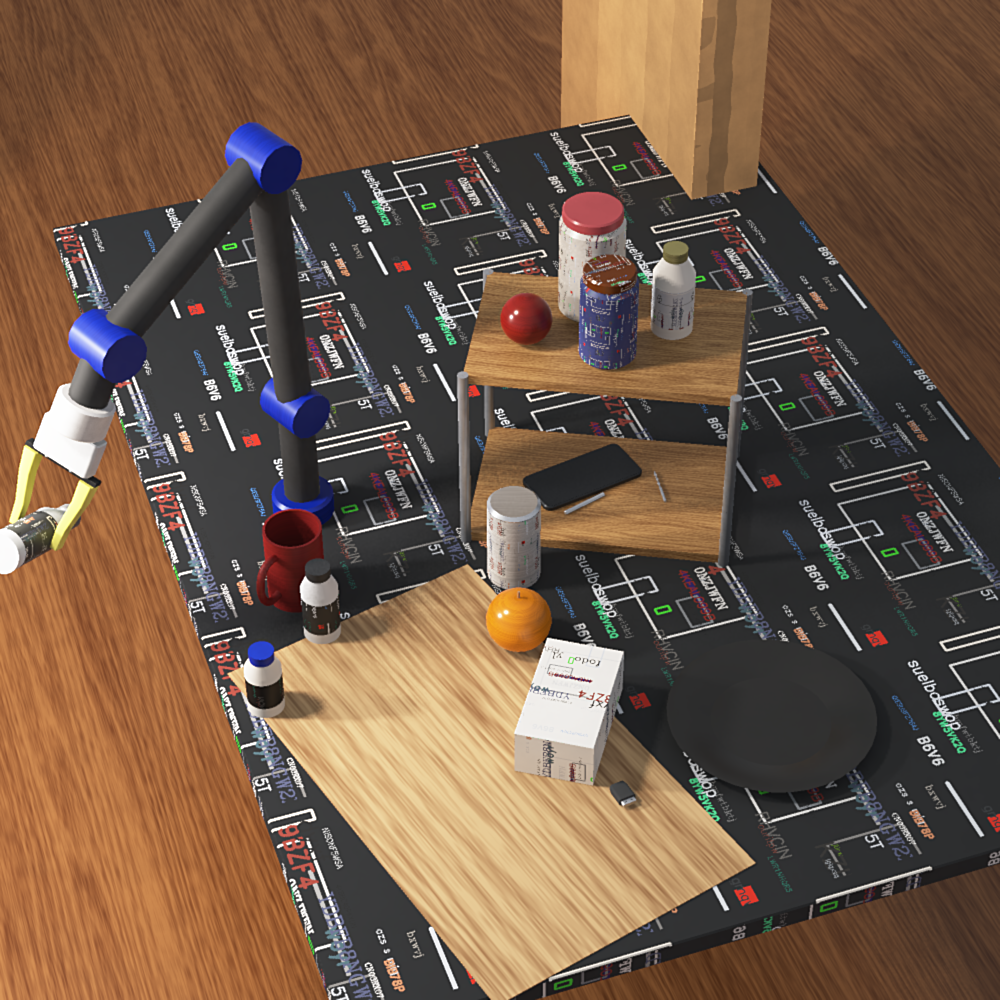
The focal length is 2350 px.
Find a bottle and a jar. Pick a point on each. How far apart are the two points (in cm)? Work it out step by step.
Bottle: at (673, 293), depth ≈ 281.7 cm
Jar: at (608, 312), depth ≈ 275.5 cm
Gap in the image plane ≈ 8.5 cm
Depth gap = 281.7 − 275.5 = 6.2 cm
Distance = √(gap in the image plane² + depth gap²) = √(8.5² + 6.2²) = 10.5 cm
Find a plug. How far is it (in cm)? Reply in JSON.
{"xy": [622, 793], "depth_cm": 265.4}
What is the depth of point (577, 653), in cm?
274.7
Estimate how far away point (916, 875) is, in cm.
258.4
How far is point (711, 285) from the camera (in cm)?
339.7
